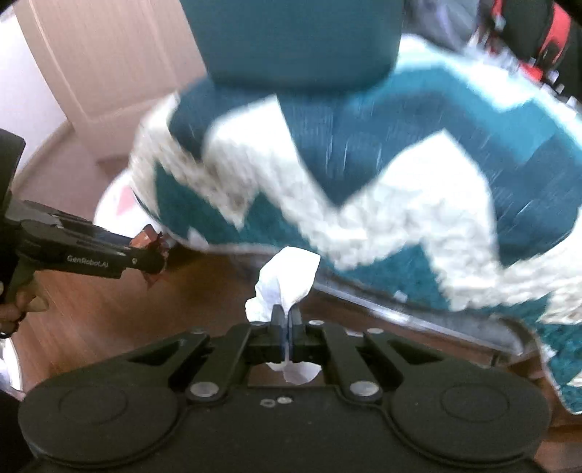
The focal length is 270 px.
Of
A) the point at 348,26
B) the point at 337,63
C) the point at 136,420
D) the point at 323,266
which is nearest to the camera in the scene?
the point at 136,420

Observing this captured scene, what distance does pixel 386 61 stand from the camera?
21.0 centimetres

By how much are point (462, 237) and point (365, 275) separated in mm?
125

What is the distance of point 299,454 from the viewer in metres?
0.038

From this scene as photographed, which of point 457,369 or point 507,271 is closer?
point 457,369

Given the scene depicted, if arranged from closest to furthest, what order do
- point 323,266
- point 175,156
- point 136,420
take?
point 136,420 → point 175,156 → point 323,266

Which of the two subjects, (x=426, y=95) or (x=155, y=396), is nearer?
(x=155, y=396)

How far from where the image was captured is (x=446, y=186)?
157 mm

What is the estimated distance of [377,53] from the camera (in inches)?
7.43

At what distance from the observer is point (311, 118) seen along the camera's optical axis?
0.663ft

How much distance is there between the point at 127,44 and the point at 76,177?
0.753 metres

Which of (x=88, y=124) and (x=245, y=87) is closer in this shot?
(x=245, y=87)

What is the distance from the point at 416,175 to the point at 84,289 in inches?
33.94

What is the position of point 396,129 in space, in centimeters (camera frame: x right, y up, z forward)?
(8.4, 9.1, 18.4)

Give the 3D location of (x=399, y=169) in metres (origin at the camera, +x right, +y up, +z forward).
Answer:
(0.076, 0.053, 0.167)

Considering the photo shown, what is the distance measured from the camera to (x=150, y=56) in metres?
0.569

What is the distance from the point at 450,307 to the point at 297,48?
0.967 feet

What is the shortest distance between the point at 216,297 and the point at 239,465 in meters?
0.565

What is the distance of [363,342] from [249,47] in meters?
0.241

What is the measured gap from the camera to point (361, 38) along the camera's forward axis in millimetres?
163

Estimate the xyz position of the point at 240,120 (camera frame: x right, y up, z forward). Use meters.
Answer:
(-0.041, 0.111, 0.216)

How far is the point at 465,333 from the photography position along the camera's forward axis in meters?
0.348

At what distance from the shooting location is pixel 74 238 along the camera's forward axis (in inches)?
5.24
